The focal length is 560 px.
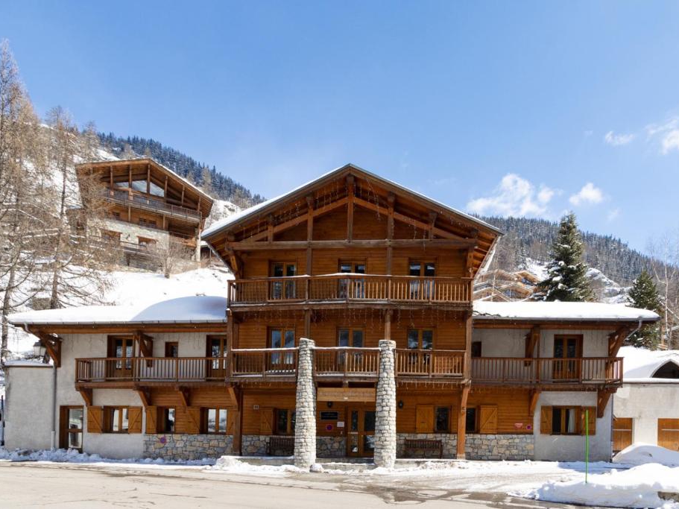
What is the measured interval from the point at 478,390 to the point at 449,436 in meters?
2.21

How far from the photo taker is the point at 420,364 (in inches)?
845

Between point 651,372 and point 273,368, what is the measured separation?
61.0ft

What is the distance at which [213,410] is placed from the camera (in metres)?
24.6

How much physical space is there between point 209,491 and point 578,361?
50.1 ft

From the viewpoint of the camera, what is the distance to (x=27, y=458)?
23.8 m

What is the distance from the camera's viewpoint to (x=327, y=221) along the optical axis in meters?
24.8

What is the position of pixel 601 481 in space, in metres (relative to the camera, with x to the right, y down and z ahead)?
(6.75, 5.87, 14.30)

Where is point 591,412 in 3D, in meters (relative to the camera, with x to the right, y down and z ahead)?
(10.43, 6.54, 22.96)

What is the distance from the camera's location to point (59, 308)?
92.0ft

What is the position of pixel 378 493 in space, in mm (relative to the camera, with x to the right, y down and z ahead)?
(1078, 6639, 15546)

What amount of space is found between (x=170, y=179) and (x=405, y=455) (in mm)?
45462

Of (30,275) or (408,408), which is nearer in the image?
(408,408)

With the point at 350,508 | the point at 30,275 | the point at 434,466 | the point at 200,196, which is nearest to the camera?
the point at 350,508

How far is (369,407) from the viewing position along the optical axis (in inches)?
916

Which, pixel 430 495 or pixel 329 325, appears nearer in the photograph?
pixel 430 495

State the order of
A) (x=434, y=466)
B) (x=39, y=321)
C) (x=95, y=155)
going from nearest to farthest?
1. (x=434, y=466)
2. (x=39, y=321)
3. (x=95, y=155)

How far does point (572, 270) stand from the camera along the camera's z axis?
150ft

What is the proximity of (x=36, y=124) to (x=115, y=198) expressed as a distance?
25.1m

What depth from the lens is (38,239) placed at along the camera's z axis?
2890cm

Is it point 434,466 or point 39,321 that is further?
point 39,321

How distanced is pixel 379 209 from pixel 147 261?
125 feet

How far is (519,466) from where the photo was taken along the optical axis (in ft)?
68.5
